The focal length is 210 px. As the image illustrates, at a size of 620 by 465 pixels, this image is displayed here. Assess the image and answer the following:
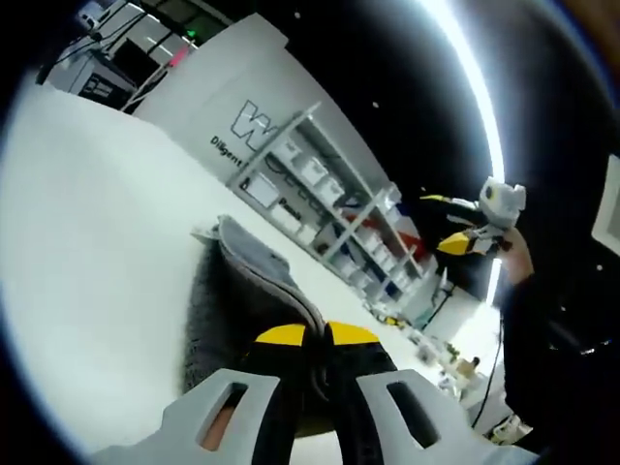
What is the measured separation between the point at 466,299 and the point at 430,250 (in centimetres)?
182.1

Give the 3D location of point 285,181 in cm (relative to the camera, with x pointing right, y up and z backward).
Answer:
(-37.0, 66.0, -266.4)

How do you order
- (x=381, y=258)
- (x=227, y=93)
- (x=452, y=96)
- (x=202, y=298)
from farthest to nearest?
(x=381, y=258) > (x=227, y=93) > (x=452, y=96) > (x=202, y=298)

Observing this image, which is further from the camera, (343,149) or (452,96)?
(343,149)

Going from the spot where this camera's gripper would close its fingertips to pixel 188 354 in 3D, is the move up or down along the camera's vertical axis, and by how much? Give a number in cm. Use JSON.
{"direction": "down", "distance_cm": 3.3}

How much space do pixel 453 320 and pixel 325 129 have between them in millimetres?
5240

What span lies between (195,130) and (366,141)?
100.73 inches

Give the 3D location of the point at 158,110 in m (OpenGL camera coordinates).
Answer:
(-1.853, 1.442, -1.611)

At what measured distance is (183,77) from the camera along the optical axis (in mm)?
1587

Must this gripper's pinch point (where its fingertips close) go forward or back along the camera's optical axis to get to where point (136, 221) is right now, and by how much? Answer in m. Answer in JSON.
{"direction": "forward", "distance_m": 0.036}

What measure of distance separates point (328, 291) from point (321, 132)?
6.239 ft

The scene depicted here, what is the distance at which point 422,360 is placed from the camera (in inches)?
32.28

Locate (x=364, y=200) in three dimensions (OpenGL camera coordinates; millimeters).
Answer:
(768, 468, -2990)

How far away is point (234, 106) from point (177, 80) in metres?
0.888

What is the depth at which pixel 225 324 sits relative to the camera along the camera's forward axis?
165mm

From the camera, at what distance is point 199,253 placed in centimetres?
23.8

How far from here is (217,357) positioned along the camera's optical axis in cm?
12.0

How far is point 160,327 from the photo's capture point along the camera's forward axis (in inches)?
3.93

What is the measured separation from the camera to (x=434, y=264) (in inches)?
186.62

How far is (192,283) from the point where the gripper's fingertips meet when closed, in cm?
12.9

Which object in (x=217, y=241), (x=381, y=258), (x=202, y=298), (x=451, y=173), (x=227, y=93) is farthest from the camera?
(x=381, y=258)

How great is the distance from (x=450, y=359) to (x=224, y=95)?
569.2 cm

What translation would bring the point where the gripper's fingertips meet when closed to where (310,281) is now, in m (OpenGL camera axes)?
(-0.006, -0.109, -0.520)

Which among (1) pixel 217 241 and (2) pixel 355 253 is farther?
(2) pixel 355 253

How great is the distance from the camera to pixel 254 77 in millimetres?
1975

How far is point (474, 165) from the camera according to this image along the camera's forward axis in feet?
6.649

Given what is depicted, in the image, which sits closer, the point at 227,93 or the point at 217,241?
the point at 217,241
